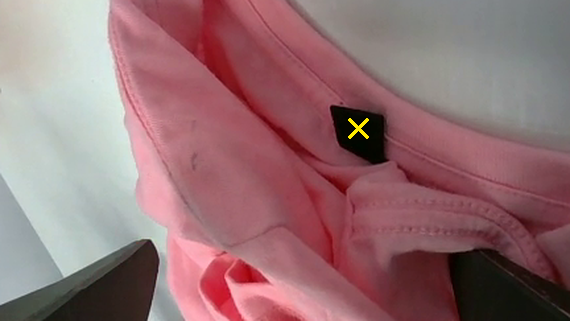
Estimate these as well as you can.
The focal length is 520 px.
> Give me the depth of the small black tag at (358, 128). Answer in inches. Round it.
I'd say 6 in.
